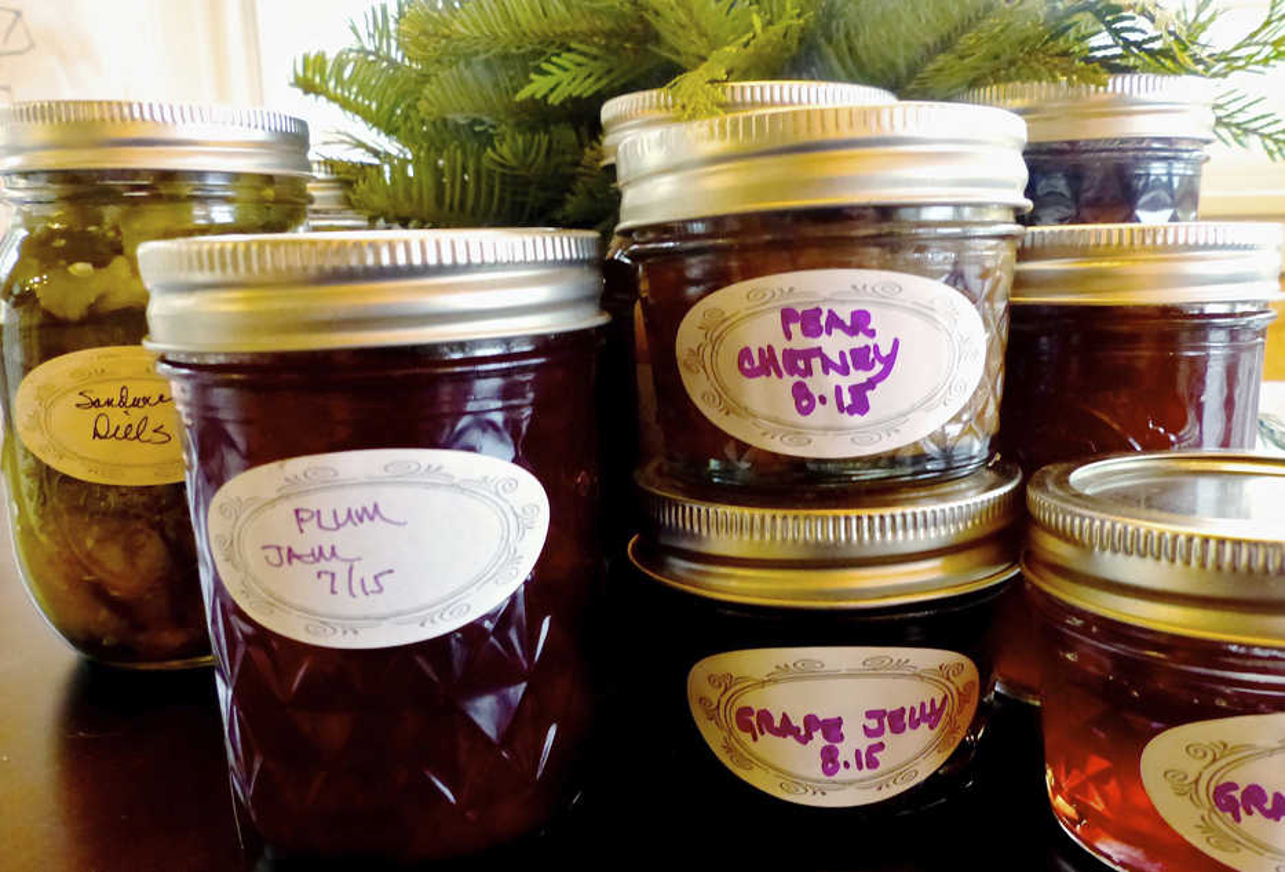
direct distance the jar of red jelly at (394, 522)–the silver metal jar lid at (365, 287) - 36 mm
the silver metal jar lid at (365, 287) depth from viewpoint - 229 mm
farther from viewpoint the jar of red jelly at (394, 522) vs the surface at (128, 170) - the surface at (128, 170)
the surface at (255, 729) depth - 252 mm
